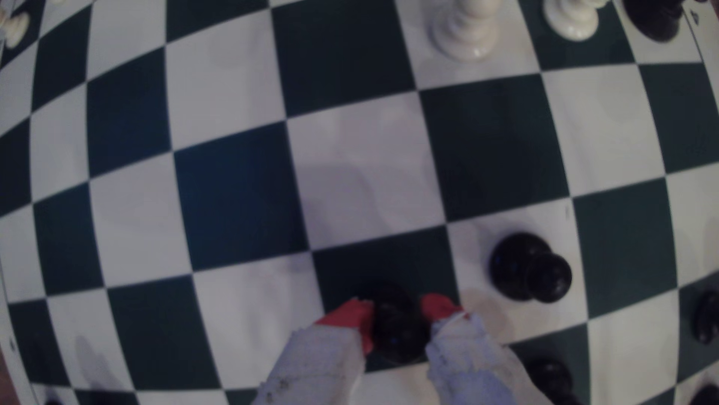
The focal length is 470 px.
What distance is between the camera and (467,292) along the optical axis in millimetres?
121

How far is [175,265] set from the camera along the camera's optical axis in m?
0.124

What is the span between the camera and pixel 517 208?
0.121 m

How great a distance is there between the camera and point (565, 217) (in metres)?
0.120

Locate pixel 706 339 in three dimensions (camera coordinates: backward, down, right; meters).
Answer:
(-0.111, 0.044, 0.113)

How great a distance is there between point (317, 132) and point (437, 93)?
34 millimetres

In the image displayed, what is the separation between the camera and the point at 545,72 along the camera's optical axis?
0.397ft

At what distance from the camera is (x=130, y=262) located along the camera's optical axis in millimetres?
125

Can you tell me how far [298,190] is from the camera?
0.123m

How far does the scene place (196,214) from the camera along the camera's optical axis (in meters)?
0.124

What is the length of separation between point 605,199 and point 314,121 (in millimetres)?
86

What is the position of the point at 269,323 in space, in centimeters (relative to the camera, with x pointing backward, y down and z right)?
(-12.3, 3.1, -3.0)

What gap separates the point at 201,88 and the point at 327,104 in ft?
0.130

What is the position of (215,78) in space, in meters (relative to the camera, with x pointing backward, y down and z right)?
(-0.124, -0.039, -0.048)

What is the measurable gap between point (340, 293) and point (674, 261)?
0.346 ft

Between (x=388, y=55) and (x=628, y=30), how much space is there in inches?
3.24

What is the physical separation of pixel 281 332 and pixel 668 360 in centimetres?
12.6

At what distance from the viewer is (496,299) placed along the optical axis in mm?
121
